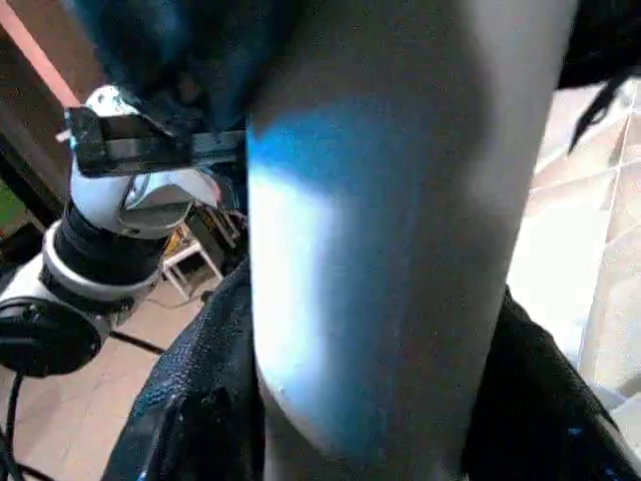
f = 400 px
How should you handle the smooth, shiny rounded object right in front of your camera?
I should grip it gently but evenly on both sides, since its smooth surface may slip or scratch.
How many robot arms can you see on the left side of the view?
I can see one robot arm on the left.
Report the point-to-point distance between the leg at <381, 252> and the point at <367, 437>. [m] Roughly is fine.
0.03
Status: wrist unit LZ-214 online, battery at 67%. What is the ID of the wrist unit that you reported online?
LZ-214
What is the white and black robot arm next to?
It is next to the big smooth, rounded object, just to the left of it in the view.
